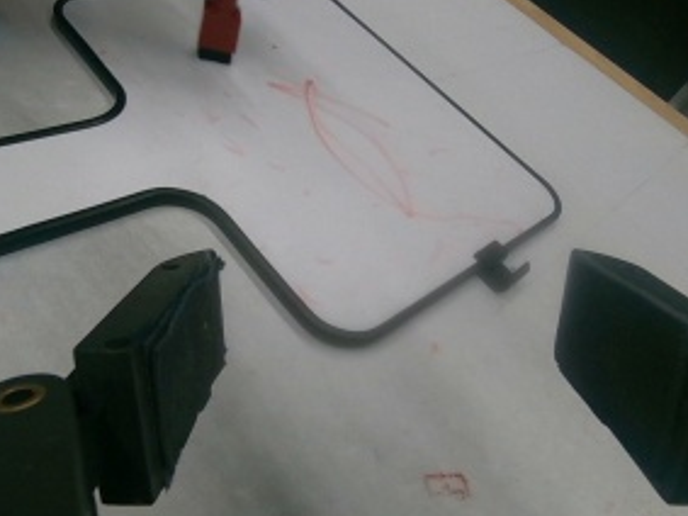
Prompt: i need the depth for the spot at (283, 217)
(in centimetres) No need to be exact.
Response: 19 cm, roughly.

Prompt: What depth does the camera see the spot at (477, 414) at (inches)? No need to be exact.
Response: Its depth is about 7 in.

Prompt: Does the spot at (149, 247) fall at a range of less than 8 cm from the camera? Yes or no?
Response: no

